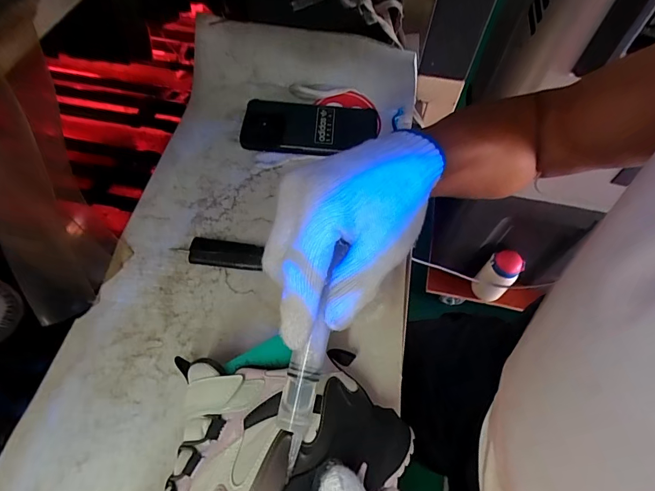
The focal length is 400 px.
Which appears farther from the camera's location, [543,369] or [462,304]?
[462,304]

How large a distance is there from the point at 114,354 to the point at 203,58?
375mm

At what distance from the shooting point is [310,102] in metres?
0.52

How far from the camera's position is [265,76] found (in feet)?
1.74

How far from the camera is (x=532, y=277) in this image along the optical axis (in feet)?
3.33

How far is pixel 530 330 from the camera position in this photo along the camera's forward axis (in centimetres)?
33.4

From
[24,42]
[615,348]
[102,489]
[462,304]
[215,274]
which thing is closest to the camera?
[615,348]

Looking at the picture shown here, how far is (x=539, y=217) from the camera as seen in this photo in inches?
35.43

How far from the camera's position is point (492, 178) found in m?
0.37

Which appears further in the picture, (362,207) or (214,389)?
(214,389)

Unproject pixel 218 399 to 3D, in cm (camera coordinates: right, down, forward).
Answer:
(-7.8, 10.9, 28.2)

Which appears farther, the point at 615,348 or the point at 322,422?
the point at 322,422

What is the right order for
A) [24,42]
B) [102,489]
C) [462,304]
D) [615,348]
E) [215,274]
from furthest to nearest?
[462,304], [215,274], [102,489], [24,42], [615,348]

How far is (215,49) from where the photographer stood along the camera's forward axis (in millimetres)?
511

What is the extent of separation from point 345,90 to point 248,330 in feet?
1.11

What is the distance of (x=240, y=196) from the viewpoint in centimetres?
45.1

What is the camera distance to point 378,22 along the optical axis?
0.42m

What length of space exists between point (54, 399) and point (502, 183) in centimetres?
44.5

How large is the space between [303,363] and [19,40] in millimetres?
277

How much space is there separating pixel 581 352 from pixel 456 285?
855 millimetres

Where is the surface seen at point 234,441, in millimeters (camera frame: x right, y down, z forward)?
(-62, 129, 261)

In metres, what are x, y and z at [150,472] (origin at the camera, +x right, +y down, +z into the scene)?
(-0.136, 0.174, 0.303)

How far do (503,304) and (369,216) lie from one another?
0.99 m
